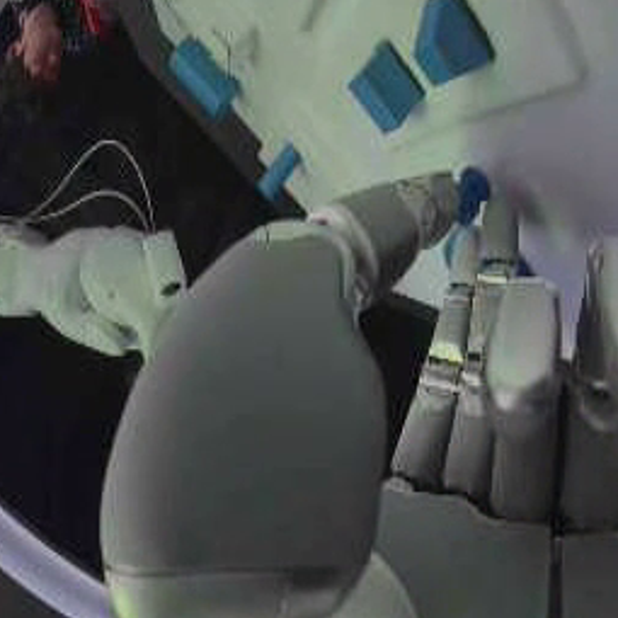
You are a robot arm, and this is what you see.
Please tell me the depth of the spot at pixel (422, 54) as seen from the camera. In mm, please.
73
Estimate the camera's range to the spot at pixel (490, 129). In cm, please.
10.1
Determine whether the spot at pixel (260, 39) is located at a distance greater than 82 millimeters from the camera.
Yes.
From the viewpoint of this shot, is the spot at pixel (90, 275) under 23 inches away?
Yes.
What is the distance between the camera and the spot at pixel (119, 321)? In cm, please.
31.4
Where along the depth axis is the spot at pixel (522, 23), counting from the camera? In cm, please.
5.8
